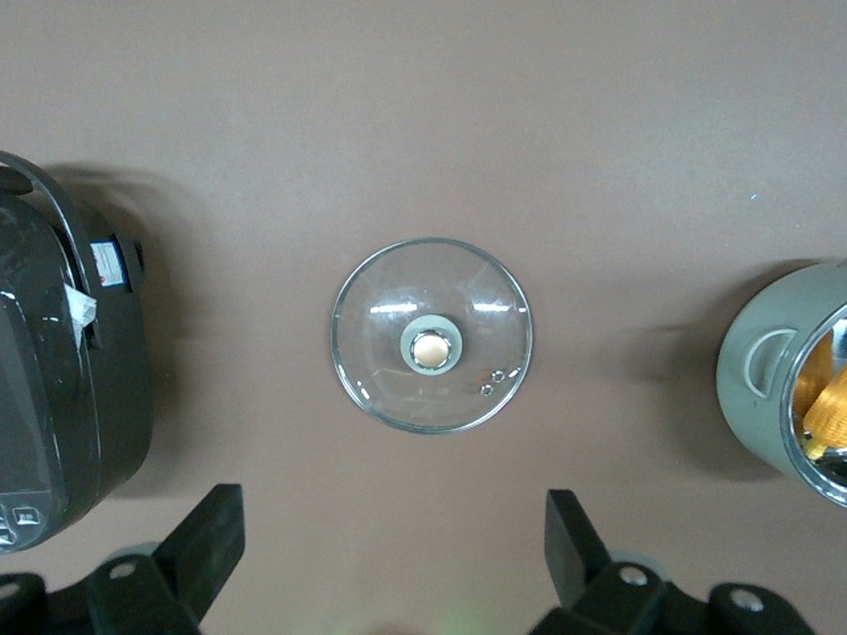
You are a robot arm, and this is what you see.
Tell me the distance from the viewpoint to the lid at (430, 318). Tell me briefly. 58.2 cm.
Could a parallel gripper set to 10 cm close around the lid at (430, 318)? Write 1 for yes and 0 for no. 0
